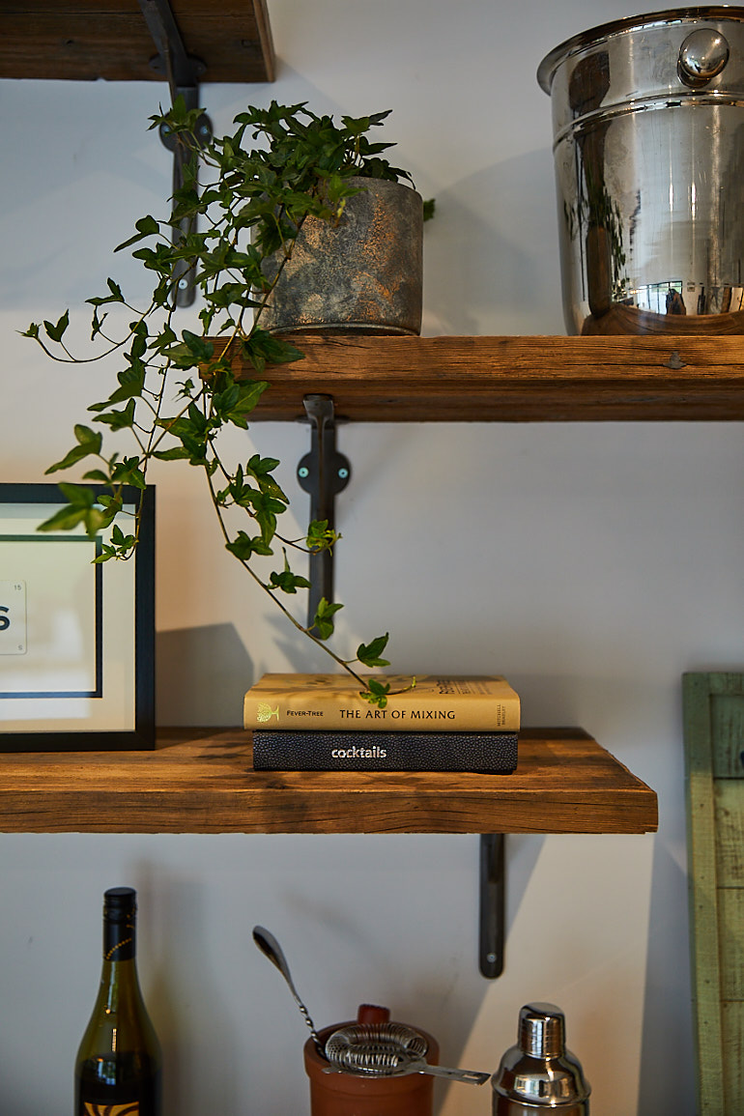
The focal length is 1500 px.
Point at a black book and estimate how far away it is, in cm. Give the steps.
Location: (383, 751)
Edges: (253, 749), (514, 751)
Span in the image = √((514 - 253)² + (751 - 749)²) = 261 px
Actual span ≈ 19.7 cm
Distance from the camera = focal length × actual span / span in the image = 1500 × 19.7 / 261 = 113.2 cm
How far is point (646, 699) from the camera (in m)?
1.324
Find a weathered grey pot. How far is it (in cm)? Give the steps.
Location: (356, 268)
Edges: (271, 331), (421, 206)
Span in the image = √((421 - 271)² + (331 - 206)²) = 195 px
Actual span ≈ 14.9 cm
Distance from the camera = focal length × actual span / span in the image = 1500 × 14.9 / 195 = 114.6 cm
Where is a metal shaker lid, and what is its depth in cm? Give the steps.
Location: (541, 1063)
Edges: (535, 1002), (546, 1106)
Span in the image = √((546 - 535)² + (1106 - 1002)²) = 105 px
Actual span ≈ 8.1 cm
Distance from the camera = focal length × actual span / span in the image = 1500 × 8.1 / 105 = 115.7 cm
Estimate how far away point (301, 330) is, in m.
1.137
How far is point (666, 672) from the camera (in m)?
1.325
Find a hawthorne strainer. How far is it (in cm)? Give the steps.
Location: (386, 1052)
Edges: (326, 1042), (489, 1074)
Span in the image = √((489 - 326)² + (1074 - 1042)²) = 166 px
Actual span ≈ 13.2 cm
Distance from the camera = focal length × actual span / span in the image = 1500 × 13.2 / 166 = 119.3 cm
